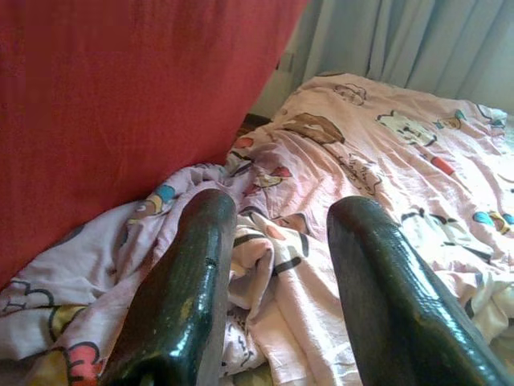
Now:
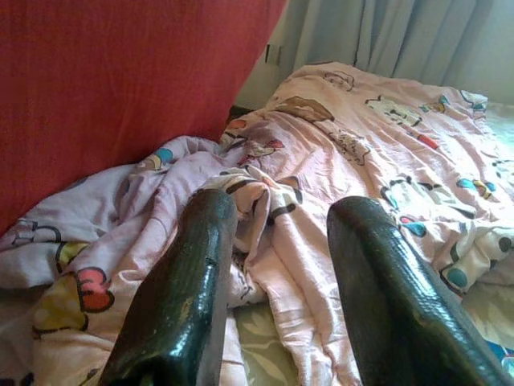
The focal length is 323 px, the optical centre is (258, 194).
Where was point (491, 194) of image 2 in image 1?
[509, 228]
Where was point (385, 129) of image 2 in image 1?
[398, 150]
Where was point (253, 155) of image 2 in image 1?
[259, 185]
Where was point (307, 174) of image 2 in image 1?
[315, 208]
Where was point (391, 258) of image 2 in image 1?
on the gripper
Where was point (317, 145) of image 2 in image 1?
[326, 171]
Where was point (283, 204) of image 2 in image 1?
[288, 258]
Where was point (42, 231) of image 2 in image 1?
[35, 295]
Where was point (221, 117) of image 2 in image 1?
[227, 142]
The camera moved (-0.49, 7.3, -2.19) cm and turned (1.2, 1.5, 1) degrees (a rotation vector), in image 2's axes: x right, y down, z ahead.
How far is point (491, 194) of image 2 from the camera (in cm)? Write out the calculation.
Same point in image 1: (509, 228)
Lens distortion: small
With the camera's turn undone = (509, 228) rotated by (-1.2, -1.5, -1) degrees = (497, 230)
Shift in y = 230 − 194 = 36 px
Pixels from centre = 230 − 194 = 36 px
Depth = (focal length × move down − pixels from centre × move ahead) ÷ shift = (323 × 7.3 − 36 × (-2.19)) ÷ 36 = (2357.9 − (-78.84)) ÷ 36 = 2436.74 ÷ 36 = 67.7 cm
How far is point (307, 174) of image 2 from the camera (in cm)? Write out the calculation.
Same point in image 1: (315, 208)
Lens distortion: small
With the camera's turn undone = (315, 208) rotated by (-1.2, -1.5, -1) degrees = (307, 214)
Shift in y = 214 − 174 = 40 px
Pixels from centre = 214 − 194 = 20 px
Depth = (focal length × move down − pixels from centre × move ahead) ÷ shift = (323 × 7.3 − 20 × (-2.19)) ÷ 40 = (2357.9 − (-43.8)) ÷ 40 = 2401.7 ÷ 40 = 60.0 cm
